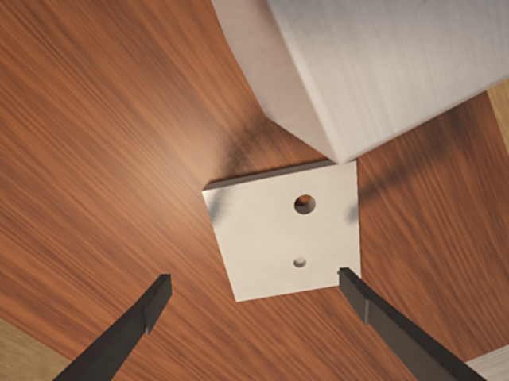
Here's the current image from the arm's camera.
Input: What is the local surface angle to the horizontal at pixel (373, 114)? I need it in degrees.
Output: About 0°.
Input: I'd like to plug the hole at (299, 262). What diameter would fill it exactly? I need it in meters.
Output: About 0.013 m.
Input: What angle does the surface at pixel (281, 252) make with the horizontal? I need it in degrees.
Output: About 0°.
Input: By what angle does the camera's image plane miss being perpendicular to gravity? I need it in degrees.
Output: About 21°.
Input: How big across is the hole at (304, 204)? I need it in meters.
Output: About 0.019 m.
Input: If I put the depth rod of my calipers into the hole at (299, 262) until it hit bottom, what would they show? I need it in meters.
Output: About 0.007 m.
